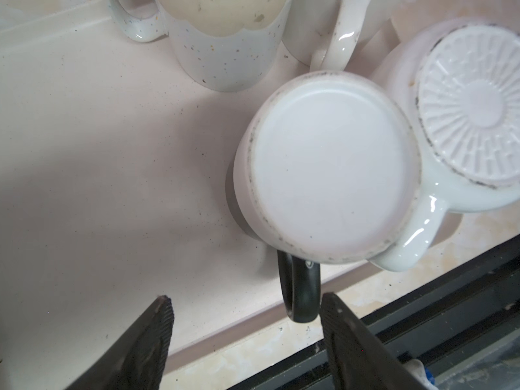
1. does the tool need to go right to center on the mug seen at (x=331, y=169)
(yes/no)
yes
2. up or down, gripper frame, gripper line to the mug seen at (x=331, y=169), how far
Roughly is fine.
6 centimeters up
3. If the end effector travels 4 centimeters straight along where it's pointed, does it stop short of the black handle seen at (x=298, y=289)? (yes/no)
no
